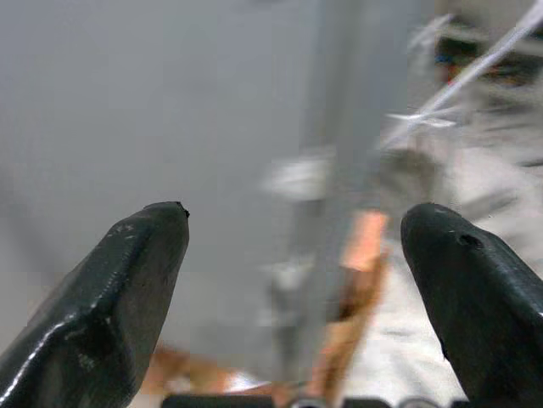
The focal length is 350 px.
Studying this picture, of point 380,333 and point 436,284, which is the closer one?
point 436,284

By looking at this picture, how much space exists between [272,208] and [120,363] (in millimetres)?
229

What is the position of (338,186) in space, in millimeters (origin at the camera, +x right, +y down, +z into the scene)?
(49, -14, 262)

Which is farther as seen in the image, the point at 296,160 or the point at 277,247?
the point at 277,247

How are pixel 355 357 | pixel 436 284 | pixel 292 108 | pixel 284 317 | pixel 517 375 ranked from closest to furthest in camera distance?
pixel 517 375 < pixel 436 284 < pixel 292 108 < pixel 284 317 < pixel 355 357

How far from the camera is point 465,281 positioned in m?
0.072

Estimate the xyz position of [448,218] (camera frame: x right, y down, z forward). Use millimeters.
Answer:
(45, 4, 88)

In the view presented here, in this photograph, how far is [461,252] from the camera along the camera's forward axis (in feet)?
0.241

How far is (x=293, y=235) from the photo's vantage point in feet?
1.003

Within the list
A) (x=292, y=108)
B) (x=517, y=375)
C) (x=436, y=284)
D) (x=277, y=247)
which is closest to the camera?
(x=517, y=375)

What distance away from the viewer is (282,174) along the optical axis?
26.3cm

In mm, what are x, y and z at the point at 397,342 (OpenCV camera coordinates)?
(318, 356, 878)

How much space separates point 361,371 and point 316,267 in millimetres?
631

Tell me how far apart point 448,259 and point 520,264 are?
0.014 meters

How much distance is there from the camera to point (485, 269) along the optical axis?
6.7 centimetres

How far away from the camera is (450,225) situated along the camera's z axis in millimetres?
83

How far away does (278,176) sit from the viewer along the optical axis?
0.870ft

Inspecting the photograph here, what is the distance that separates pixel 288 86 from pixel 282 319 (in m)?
0.282

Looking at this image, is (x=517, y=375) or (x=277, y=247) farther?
(x=277, y=247)

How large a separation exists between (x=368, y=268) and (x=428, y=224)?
0.778m

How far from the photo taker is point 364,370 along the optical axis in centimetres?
83.2

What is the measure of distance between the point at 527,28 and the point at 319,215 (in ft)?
2.467

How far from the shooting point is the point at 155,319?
0.257 feet
